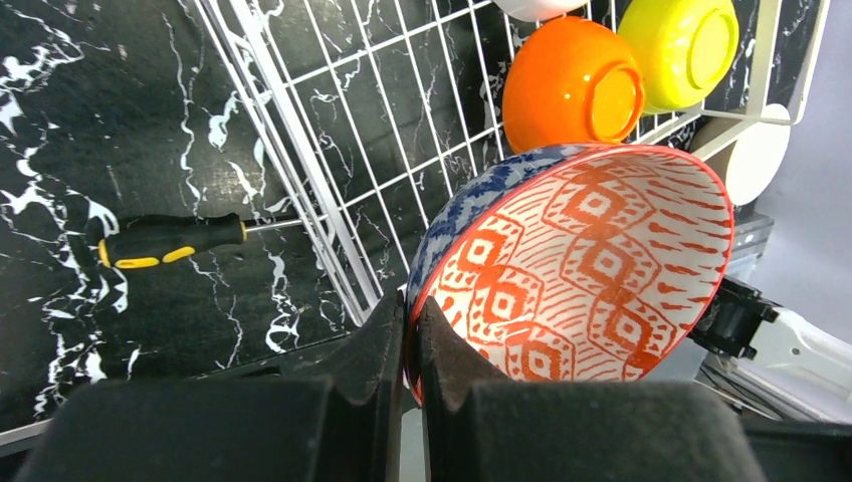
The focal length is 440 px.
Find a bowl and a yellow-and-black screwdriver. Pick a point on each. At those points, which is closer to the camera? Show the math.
Bowl: at (575, 92), depth: about 29.5 cm
Yellow-and-black screwdriver: at (158, 238), depth: about 26.8 cm
Comparison: 26.8 < 29.5
Closer: yellow-and-black screwdriver
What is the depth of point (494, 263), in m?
0.17
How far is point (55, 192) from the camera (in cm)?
25.2
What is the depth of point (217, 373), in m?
0.34
